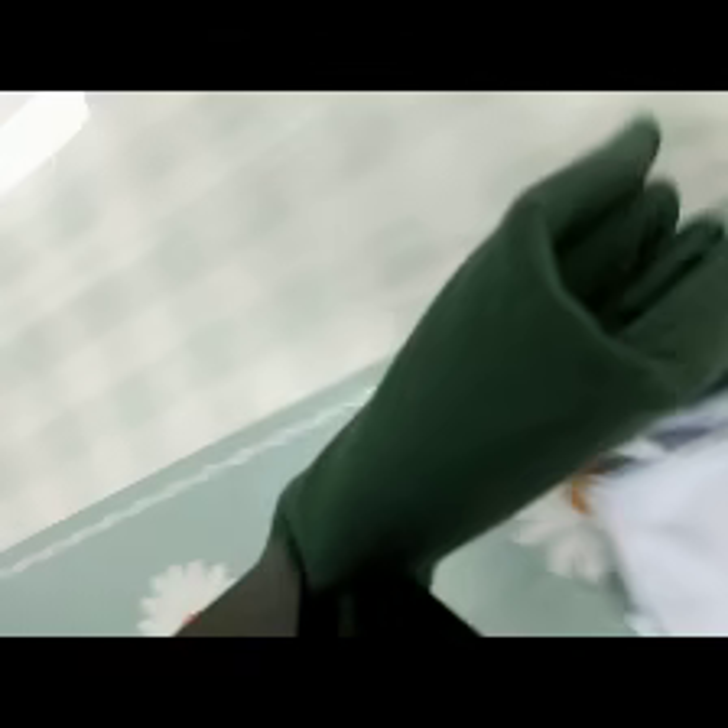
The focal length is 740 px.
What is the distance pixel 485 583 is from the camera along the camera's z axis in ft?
1.623

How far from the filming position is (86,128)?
23.08 inches

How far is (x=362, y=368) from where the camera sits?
1.690 feet

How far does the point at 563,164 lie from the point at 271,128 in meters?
0.202

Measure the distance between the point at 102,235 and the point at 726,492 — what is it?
470mm

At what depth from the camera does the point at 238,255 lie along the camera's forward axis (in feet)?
1.788

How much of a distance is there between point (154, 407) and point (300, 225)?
18.3cm

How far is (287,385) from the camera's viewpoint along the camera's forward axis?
538 mm

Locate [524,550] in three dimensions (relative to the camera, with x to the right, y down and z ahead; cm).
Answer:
(13.6, 9.4, 48.3)

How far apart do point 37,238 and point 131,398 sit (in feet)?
0.515

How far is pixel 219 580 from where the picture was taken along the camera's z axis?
572 millimetres

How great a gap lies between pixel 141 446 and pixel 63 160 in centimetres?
23.7

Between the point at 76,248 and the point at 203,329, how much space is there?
13.3cm

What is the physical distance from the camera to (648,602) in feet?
1.457

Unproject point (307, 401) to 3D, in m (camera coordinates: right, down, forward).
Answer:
(-0.006, -0.003, 0.533)

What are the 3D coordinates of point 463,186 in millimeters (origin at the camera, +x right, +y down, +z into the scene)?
(94, -140, 478)

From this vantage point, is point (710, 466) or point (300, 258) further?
point (300, 258)

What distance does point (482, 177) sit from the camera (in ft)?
1.549

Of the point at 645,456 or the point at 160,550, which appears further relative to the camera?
the point at 160,550

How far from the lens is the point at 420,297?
49.5 cm
